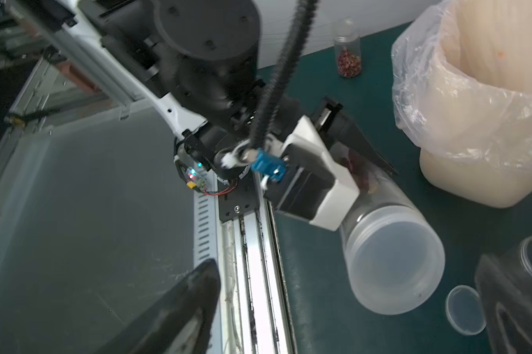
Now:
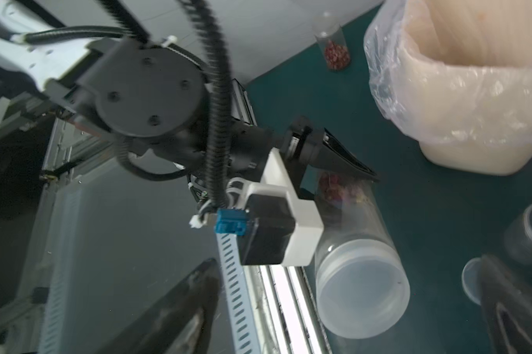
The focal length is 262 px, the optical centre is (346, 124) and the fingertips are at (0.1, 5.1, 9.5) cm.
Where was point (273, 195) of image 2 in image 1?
[310, 151]
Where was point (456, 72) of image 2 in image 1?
[487, 90]
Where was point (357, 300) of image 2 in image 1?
[388, 270]
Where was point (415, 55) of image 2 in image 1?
[448, 67]
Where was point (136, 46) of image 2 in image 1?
out of view
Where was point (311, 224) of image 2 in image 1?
[349, 186]
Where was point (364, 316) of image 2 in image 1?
[392, 289]
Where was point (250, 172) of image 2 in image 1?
[276, 136]
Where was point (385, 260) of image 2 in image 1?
[426, 229]
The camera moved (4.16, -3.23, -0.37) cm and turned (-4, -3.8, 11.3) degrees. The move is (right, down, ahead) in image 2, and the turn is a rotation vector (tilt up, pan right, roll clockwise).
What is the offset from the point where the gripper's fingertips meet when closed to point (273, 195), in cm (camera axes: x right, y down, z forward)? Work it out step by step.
In image 1: (310, 151)
Lens distortion: small
Corrected for the turn = (310, 151) rotated by (4, 3.8, -11.3) degrees = (332, 137)
Shift in x = 332 - 273 = 59 px
Pixels from centre = 332 - 346 = -14 px
Depth = (focal length * move right - pixels from centre * move ahead) / shift = (262 * 4.16 - (-14) * (-0.37)) / 59 = (1089.92 - 5.18) / 59 = 1084.74 / 59 = 18.4 cm
Right of the camera ≈ -5.2 cm
Down from the camera ≈ 4.6 cm
From the fingertips = (right, down, depth) - fingertips = (-5.2, 4.6, 18.4) - (0.1, 5.1, 9.5) = (-5.3, -0.5, 8.9) cm
Would closing now pinch that exact spot? no
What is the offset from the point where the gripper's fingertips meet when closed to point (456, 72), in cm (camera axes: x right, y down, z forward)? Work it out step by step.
In image 1: (487, 90)
Lens distortion: small
Corrected for the turn = (487, 90) rotated by (4, 3.8, -11.3) degrees = (501, 39)
Shift in x = 501 - 456 = 45 px
Pixels from centre = 501 - 346 = 155 px
Depth = (focal length * move right - pixels from centre * move ahead) / shift = (262 * 4.16 - 155 * (-0.37)) / 45 = (1089.92 - (-57.35)) / 45 = 1147.27 / 45 = 25.5 cm
Right of the camera ≈ 10.7 cm
Down from the camera ≈ -4.8 cm
From the fingertips = (right, down, depth) - fingertips = (10.7, -4.8, 25.5) - (0.1, 5.1, 9.5) = (10.6, -9.9, 16.0) cm
Would closing now pinch that exact spot? no
